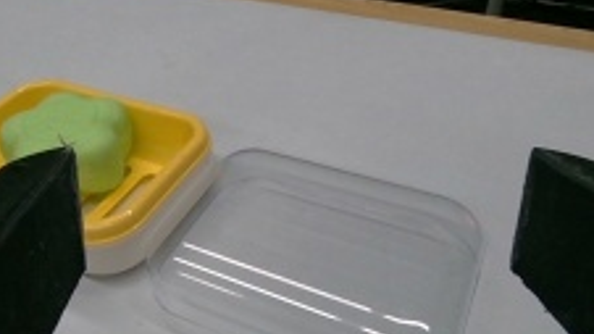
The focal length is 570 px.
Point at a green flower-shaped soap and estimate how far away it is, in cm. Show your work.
Location: (77, 122)
Endpoints: (0, 133), (128, 150)
Size in the image = √((128 − 0)² + (150 − 133)²) = 129 px
Physical size ≈ 6.1 cm
Distance = focal length × physical size ÷ size in the image = 570 × 6.1 ÷ 129 = 27.0 cm
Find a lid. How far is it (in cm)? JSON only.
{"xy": [314, 269], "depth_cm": 25.4}
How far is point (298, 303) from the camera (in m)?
0.241
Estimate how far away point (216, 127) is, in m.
0.346
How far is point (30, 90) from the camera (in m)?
0.329
